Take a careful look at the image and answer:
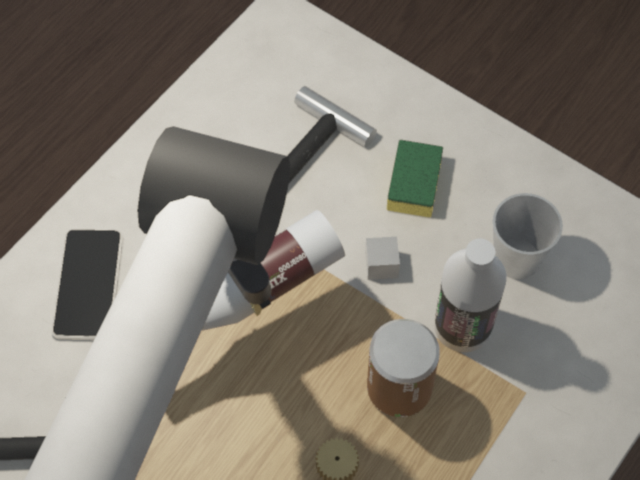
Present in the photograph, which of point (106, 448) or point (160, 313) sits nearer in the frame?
point (106, 448)

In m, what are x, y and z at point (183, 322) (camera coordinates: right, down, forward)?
(-0.107, 0.065, 0.962)

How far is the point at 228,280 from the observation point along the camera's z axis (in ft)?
4.248

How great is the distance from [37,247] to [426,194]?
47.1 centimetres

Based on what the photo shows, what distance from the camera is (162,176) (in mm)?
1017

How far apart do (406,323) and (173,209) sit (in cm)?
37.6

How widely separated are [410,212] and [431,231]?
0.113 ft

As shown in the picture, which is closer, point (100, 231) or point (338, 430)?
point (338, 430)

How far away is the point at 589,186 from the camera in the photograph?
150.6cm

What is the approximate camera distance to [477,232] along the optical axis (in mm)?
1476

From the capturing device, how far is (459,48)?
2.501m

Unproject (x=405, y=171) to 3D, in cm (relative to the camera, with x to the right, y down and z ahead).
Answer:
(10.3, -8.3, 147.9)

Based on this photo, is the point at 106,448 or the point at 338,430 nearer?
the point at 106,448

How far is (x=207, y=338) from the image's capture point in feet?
4.633

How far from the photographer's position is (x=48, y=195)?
234.2 cm

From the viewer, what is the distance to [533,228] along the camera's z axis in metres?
1.442

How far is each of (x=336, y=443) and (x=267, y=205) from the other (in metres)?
0.400
